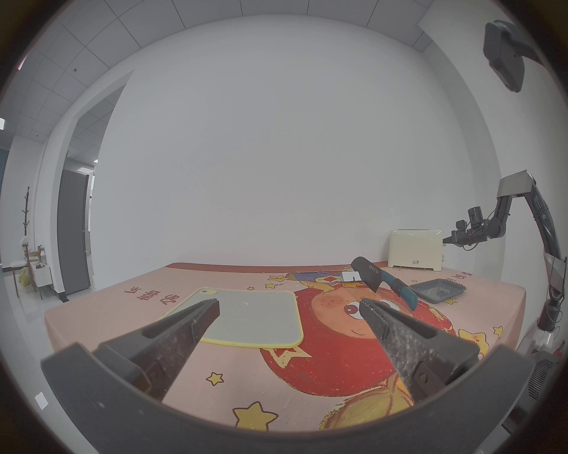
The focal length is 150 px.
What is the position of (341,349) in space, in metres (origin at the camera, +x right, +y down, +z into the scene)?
(0.082, 0.174, 0.175)

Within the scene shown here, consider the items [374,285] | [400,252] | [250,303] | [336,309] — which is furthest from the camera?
[400,252]

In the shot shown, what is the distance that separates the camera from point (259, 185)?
652 millimetres

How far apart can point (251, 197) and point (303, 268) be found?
0.37m

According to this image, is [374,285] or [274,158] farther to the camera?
[274,158]

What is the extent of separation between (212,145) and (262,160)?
252 millimetres

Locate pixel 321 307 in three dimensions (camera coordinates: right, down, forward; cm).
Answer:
(8.2, 17.3, 30.3)

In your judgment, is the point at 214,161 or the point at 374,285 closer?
the point at 374,285

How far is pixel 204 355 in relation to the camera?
156mm

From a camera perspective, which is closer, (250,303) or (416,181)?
(250,303)

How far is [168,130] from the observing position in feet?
2.04

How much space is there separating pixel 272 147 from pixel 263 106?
0.759 ft

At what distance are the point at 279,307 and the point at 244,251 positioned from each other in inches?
15.29

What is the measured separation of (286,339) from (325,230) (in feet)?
1.68

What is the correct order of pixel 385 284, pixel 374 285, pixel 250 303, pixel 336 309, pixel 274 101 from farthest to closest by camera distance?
pixel 274 101
pixel 385 284
pixel 374 285
pixel 250 303
pixel 336 309

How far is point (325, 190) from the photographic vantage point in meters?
0.66

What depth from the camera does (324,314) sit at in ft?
0.89

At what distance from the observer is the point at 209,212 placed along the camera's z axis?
646 millimetres

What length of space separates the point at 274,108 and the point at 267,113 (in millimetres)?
46

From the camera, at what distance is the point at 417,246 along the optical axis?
0.48m

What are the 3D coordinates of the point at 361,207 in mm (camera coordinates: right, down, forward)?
(356, -85, 661)

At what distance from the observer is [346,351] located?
6.68 inches

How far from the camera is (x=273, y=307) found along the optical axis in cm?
30.1
